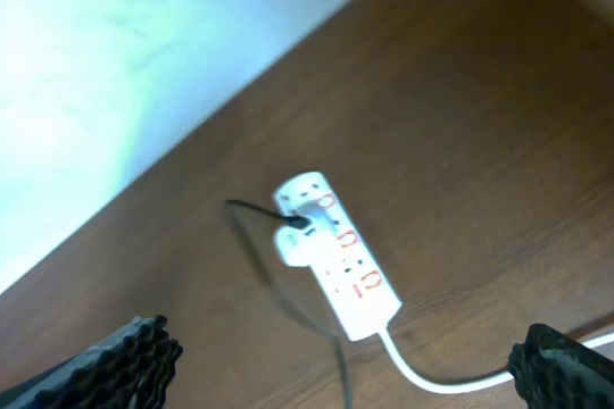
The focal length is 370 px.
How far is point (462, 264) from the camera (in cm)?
40.5
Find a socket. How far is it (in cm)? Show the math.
Location: (325, 248)
Edges: (284, 184), (373, 333)
Size in the image = √((373 - 284)² + (333 - 184)²) = 174 px
Actual size ≈ 21.1 cm
Distance = focal length · actual size / size in the image = 370 · 21.1 / 174 = 44.9 cm
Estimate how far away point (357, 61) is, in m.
0.51
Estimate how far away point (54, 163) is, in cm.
49.6
